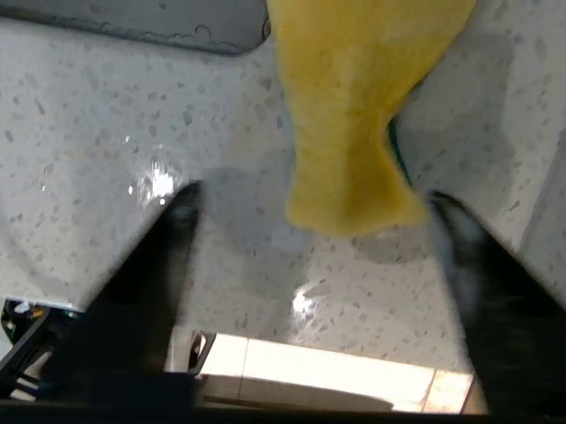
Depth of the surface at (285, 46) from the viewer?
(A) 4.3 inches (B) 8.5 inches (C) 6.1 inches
(A)
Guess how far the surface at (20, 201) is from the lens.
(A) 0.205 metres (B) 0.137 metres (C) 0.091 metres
(B)
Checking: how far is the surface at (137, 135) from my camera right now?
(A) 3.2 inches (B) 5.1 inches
(B)
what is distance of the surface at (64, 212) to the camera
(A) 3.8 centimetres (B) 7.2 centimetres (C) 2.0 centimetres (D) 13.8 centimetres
(D)
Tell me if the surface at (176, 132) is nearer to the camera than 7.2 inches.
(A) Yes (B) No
(A)
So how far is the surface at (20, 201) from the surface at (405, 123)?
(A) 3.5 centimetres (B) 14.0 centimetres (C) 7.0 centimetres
(B)
